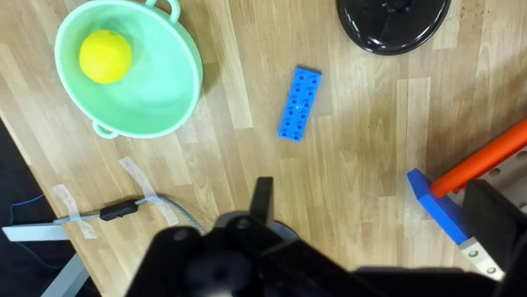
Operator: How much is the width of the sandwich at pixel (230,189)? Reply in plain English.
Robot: I don't see the sandwich anywhere in the frame.
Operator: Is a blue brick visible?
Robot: yes
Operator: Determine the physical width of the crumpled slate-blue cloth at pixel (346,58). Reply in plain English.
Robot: The camera can't see the crumpled slate-blue cloth from here.
